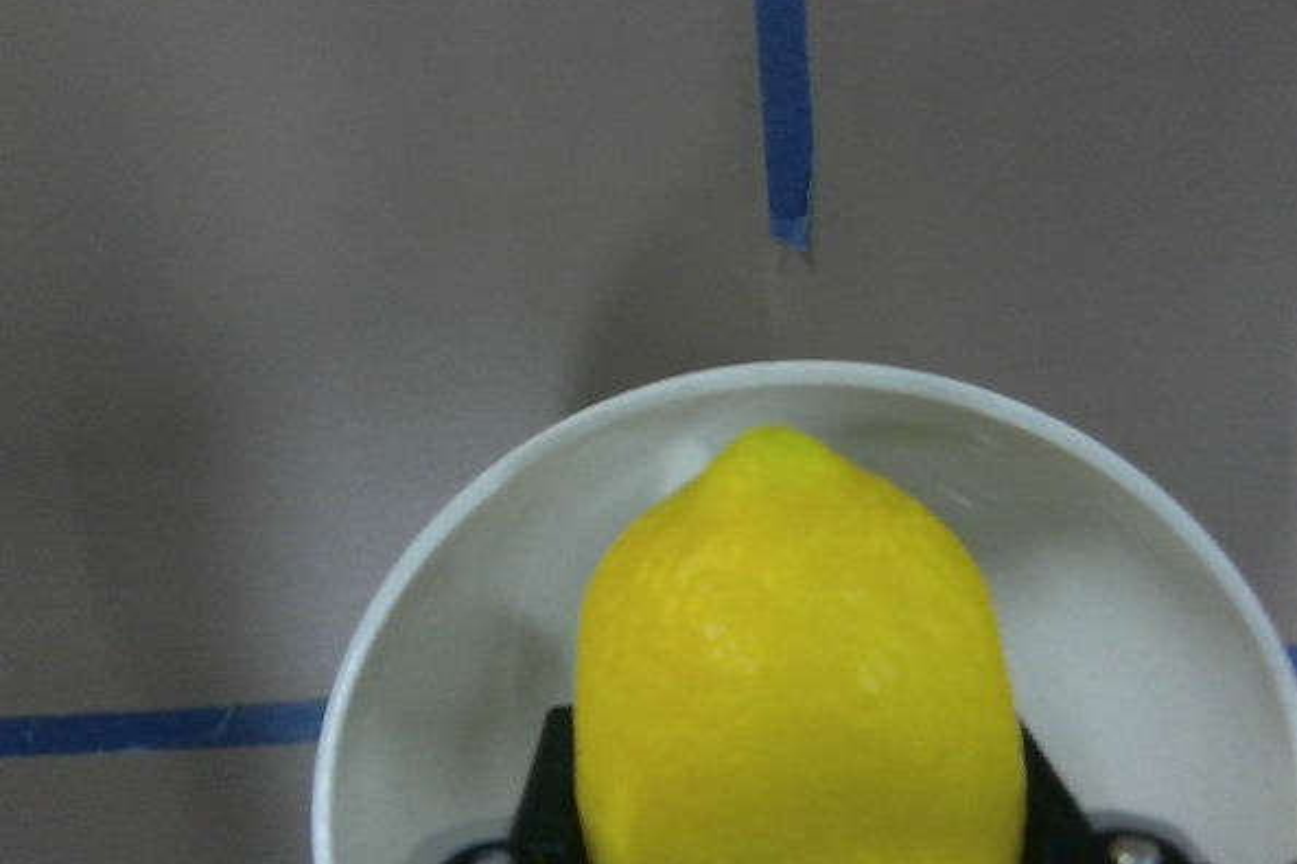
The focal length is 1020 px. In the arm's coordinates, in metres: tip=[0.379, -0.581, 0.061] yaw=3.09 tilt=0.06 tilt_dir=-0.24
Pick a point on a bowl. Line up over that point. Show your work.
Bowl: at (1109, 644)
Going straight down, the gripper lands at: (779, 757)
Error right in the image ≈ 0.068 m
Error up in the image ≈ -0.001 m
Image right, in the arm's axes = (cos(yaw), sin(yaw)) = (cos(3.09), sin(3.09)) = (-0.999, 0.052)
Image up, in the arm's axes = (-sin(yaw), cos(yaw)) = (-0.052, -0.999)
Move = error right × image right + error up × image up = 0.068 × (-0.999, 0.052) + (-0.001) × (-0.052, -0.999) = (-0.068, 0.005) m
Target = tip + move = (0.379, -0.581) + (-0.068, 0.005) = (0.311, -0.576) m
Length of the move = √((-0.068)² + 0.005²) = 0.068 m
Lined up to begin with (within 0.02 m)? 0.068 ≥ 0.02, so no
